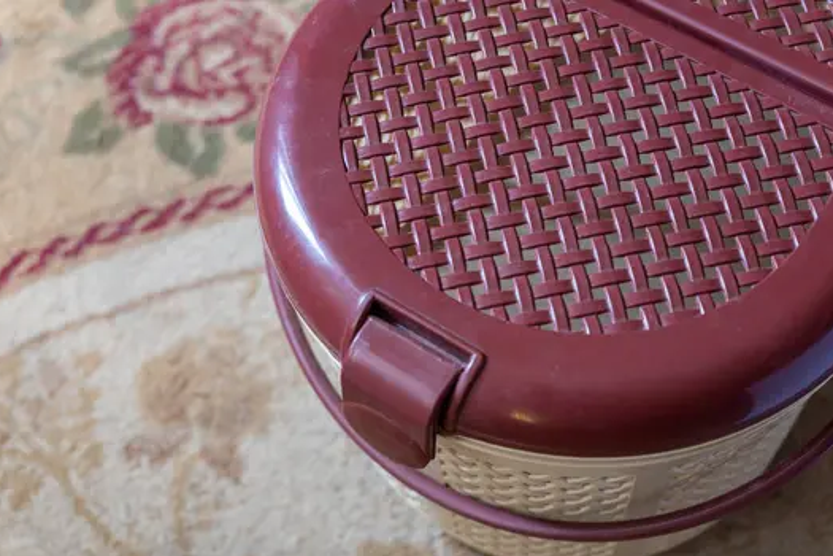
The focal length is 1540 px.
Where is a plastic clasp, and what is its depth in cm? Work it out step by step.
Position in the image: (400, 383)
Edge pixels: (394, 308), (413, 467)
Apparent span = √((413 − 394)² + (467 − 308)²) = 160 px
Physical span ≈ 5.5 cm
Depth = focal length × physical span / apparent span = 1540 × 5.5 / 160 = 52.9 cm
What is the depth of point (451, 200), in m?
0.561
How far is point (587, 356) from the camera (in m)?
0.528
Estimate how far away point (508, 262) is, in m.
0.548
